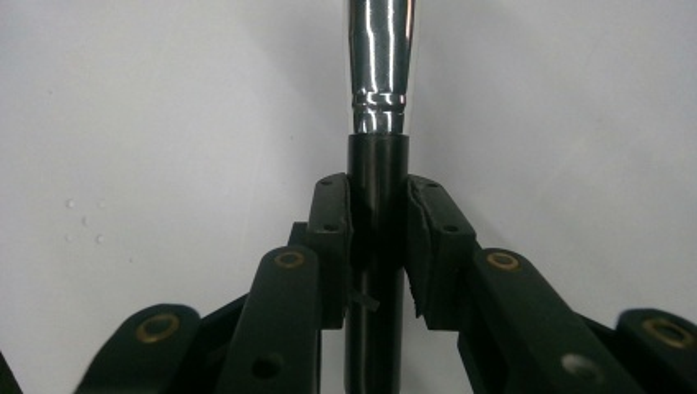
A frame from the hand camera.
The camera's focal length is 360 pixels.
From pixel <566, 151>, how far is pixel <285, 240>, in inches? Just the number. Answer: 4.5
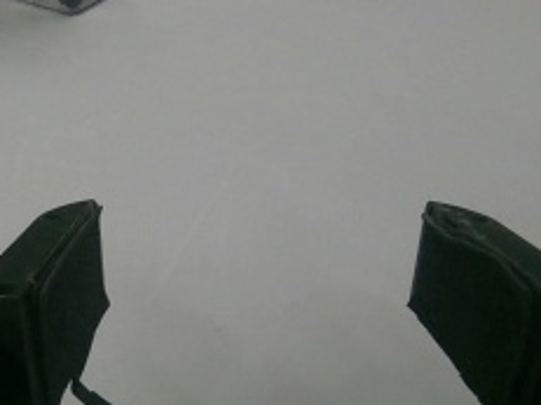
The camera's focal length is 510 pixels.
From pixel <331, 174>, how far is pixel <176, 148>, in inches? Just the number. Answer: 2.9
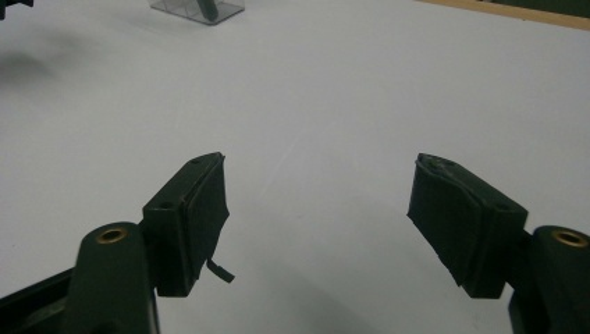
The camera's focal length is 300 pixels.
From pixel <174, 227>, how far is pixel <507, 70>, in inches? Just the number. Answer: 11.5
